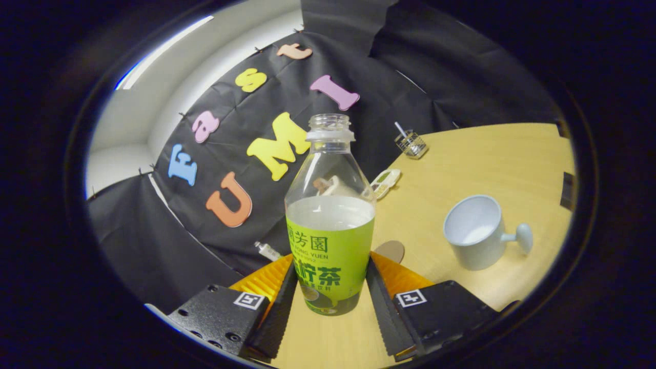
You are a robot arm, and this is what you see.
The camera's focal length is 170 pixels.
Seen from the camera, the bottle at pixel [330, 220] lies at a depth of 0.085 m.
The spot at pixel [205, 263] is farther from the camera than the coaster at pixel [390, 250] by 0.319 m.
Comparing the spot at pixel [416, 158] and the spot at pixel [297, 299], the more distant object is the spot at pixel [416, 158].
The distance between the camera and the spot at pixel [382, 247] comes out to 0.336 m.
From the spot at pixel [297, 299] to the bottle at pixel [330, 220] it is 0.459 m.
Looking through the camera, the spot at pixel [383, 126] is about 0.797 m away.
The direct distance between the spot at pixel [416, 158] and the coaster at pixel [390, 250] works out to 0.432 m.
